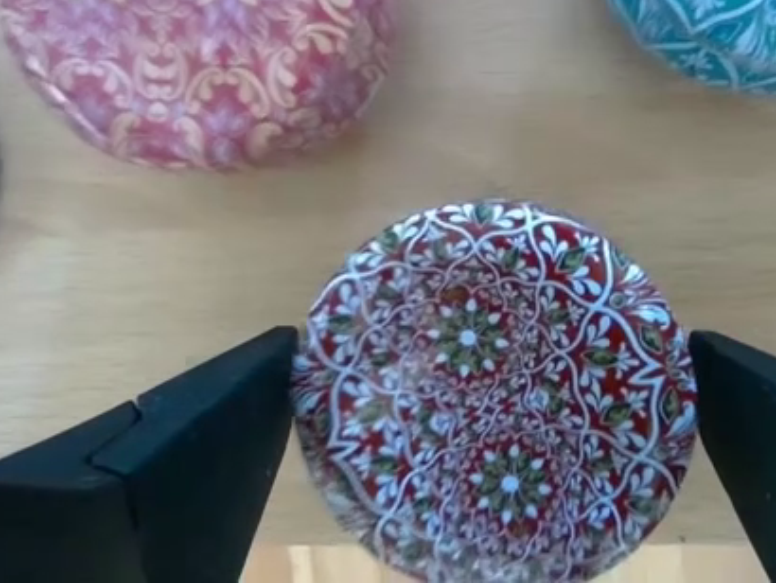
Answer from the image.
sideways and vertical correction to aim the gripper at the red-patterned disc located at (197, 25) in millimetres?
Left: 46 millimeters; up: 56 millimeters.
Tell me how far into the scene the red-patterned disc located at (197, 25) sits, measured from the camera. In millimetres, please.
93 millimeters.
